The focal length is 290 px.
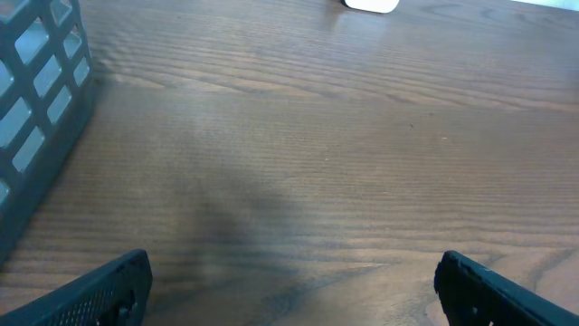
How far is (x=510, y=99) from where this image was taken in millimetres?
392

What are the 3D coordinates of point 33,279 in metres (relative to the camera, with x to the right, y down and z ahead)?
(-0.151, 0.068, 0.171)

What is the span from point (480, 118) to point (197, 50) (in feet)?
1.118

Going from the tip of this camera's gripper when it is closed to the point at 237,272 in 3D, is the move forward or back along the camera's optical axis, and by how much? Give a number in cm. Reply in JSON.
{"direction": "forward", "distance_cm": 10.1}

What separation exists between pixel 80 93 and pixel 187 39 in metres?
0.155

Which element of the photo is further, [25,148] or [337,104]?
[337,104]

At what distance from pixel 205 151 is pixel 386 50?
0.960ft

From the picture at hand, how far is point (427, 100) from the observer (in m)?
0.352

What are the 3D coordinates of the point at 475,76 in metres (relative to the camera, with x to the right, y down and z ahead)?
(0.257, -0.122, 0.406)

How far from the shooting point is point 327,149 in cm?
27.6

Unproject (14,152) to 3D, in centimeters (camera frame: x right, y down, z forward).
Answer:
(-14.1, -0.6, 14.9)

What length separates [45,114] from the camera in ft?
0.552

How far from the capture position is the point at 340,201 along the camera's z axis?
0.245 metres

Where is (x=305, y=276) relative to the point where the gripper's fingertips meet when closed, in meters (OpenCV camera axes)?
(0.011, 0.045, 0.109)

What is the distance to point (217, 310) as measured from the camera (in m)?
0.181

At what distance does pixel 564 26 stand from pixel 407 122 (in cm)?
55.8

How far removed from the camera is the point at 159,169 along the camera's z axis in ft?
0.751

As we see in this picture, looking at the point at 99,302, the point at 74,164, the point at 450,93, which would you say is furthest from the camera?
the point at 450,93

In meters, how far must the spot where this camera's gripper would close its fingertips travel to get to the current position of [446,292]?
0.048

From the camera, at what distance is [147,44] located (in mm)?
311

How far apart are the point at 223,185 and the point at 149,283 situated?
0.448 feet

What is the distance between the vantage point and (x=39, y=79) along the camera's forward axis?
0.164 meters

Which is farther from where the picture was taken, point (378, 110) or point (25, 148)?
point (378, 110)

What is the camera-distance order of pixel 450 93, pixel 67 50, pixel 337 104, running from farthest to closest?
pixel 450 93, pixel 337 104, pixel 67 50

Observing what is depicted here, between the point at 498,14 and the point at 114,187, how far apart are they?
2.315 feet

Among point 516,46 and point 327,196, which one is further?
point 516,46

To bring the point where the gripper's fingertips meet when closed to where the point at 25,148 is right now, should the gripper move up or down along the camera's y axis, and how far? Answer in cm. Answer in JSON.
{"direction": "up", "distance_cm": 4.2}
